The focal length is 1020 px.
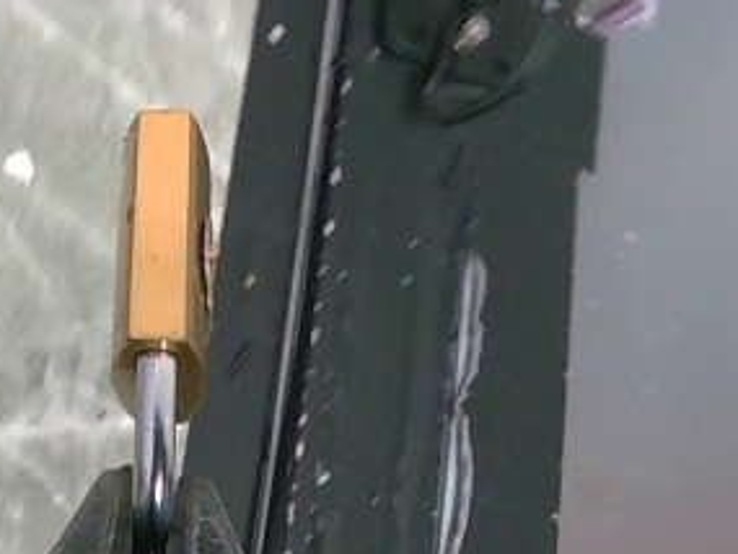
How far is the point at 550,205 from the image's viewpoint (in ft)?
1.432

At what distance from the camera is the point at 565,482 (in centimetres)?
40.8

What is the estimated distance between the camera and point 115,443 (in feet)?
1.037

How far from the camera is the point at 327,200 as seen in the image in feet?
1.255

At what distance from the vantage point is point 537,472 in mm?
401

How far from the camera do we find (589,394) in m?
0.425

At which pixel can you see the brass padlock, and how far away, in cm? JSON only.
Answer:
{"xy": [164, 257], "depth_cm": 12.0}

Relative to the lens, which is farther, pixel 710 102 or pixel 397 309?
pixel 710 102

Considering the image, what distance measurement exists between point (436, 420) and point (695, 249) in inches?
6.51

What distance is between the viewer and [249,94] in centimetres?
37.8

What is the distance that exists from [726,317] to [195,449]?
0.264m

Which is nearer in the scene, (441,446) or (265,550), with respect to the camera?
(265,550)

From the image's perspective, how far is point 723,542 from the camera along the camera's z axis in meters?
0.449

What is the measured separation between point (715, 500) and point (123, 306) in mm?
389

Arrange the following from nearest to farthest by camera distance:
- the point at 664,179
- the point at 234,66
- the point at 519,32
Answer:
the point at 234,66 < the point at 519,32 < the point at 664,179

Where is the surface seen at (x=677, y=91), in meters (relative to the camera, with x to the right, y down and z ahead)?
(0.137, -0.082, 0.496)

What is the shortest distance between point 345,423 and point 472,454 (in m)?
0.054

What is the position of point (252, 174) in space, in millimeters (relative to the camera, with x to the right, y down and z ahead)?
(-43, -37, 371)
